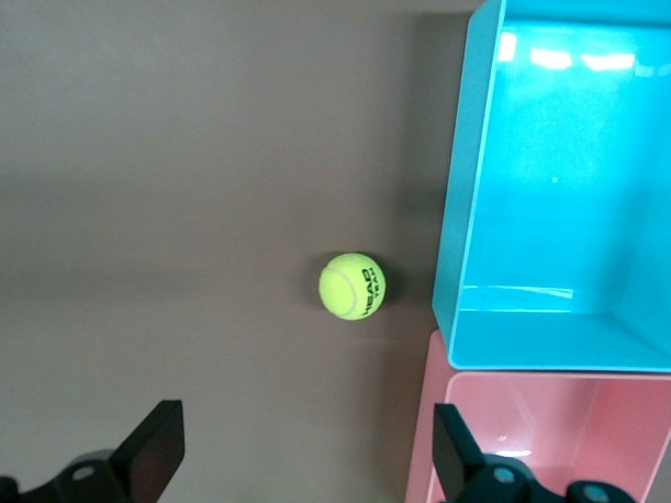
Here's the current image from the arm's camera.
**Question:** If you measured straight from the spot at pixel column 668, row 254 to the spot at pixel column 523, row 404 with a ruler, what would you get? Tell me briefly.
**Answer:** approx 23.7 cm

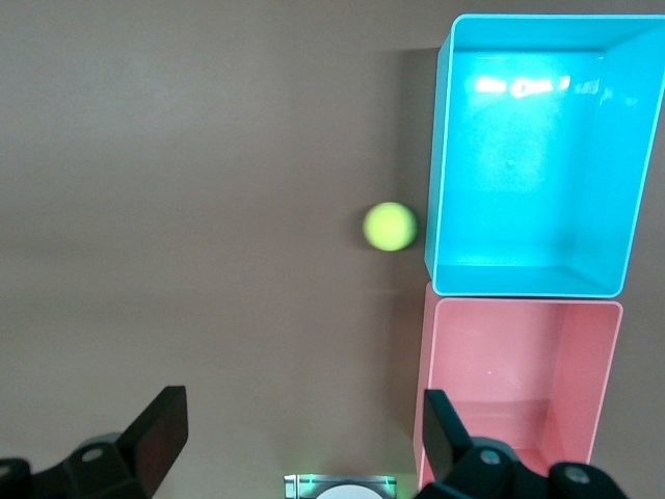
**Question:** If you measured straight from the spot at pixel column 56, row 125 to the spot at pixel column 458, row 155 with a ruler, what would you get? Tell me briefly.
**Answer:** approx 56.2 cm

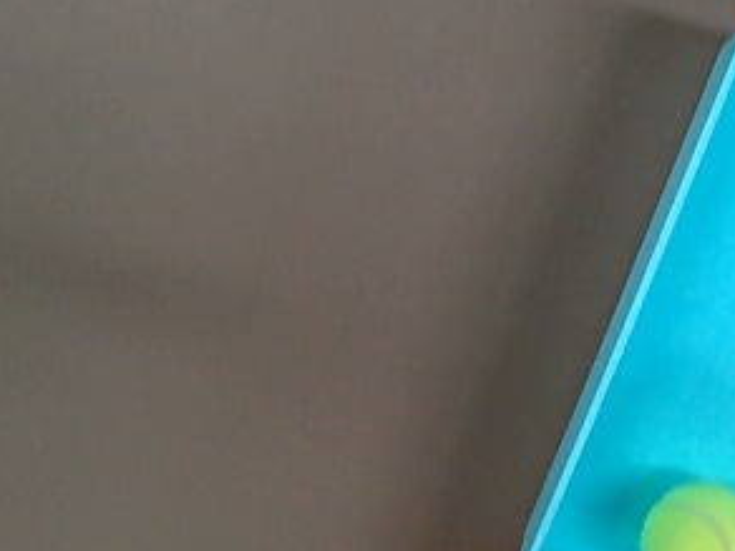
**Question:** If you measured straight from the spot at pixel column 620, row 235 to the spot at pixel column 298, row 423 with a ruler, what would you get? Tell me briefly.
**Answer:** approx 20.5 cm

